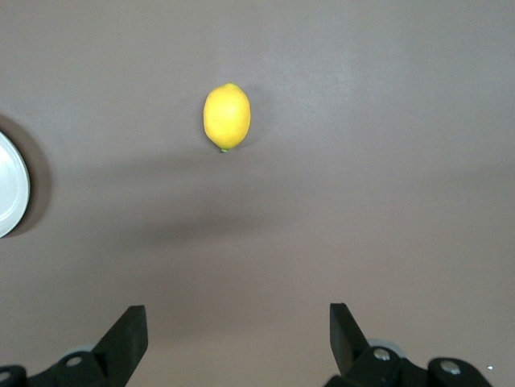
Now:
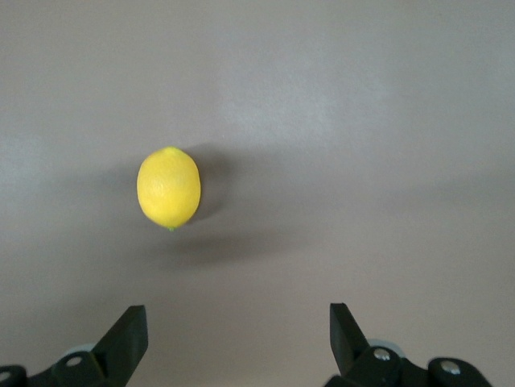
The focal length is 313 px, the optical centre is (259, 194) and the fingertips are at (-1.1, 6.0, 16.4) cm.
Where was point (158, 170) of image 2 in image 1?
[223, 99]
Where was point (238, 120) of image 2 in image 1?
[279, 67]
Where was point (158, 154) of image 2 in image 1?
[222, 87]
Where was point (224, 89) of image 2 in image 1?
[269, 40]
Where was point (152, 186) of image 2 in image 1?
[217, 111]
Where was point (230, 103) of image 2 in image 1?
[273, 53]
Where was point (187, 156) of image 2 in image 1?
[243, 92]
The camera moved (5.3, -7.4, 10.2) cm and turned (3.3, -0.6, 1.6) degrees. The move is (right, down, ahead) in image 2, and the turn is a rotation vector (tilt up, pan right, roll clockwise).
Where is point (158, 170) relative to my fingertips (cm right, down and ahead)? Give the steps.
In image 1: (223, 99)
Lens distortion: small
With the camera's turn undone = (223, 99) rotated by (-3.3, 0.6, -1.6) degrees = (225, 119)
Parallax in x = 225 - 158 = 67 px
Pixels from centre = 225 - 259 = -34 px
Depth = (focal length · move right - pixels from centre · move ahead) / parallax = (313 · 5.3 - (-34) · 10.2) / 67 = (1658.9 - (-346.8)) / 67 = 2005.7 / 67 = 29.9 cm
Right of the camera = (x - centre x) · depth / focal length = (158 - 259) · 29.9 / 313 = -9.6 cm
Down from the camera = (y - centre y) · depth / focal length = (170 - 194) · 29.9 / 313 = -2.3 cm
Offset = (right, down, depth) - fingertips = (-9.6, -2.3, 29.9) - (-1.1, 6.0, 16.4) = (-8.5, -8.3, 13.5) cm
Is that point where the fingertips would close? no
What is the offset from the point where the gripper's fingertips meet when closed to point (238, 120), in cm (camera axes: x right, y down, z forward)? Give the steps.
In image 1: (279, 67)
Lens distortion: small
With the camera's turn undone = (279, 67) rotated by (-3.3, 0.6, -1.6) degrees = (279, 87)
Parallax in x = 279 - 238 = 41 px
Pixels from centre = 279 - 259 = 20 px
Depth = (focal length · move right - pixels from centre · move ahead) / parallax = (313 · 5.3 - 20 · 10.2) / 41 = (1658.9 - 204) / 41 = 1454.9 / 41 = 35.5 cm
Right of the camera = (x - centre x) · depth / focal length = (238 - 259) · 35.5 / 313 = -2.4 cm
Down from the camera = (y - centre y) · depth / focal length = (120 - 194) · 35.5 / 313 = -8.4 cm
Offset = (right, down, depth) - fingertips = (-2.4, -8.4, 35.5) - (-1.1, 6.0, 16.4) = (-1.3, -14.4, 19.1) cm
Is that point where the fingertips would close? no
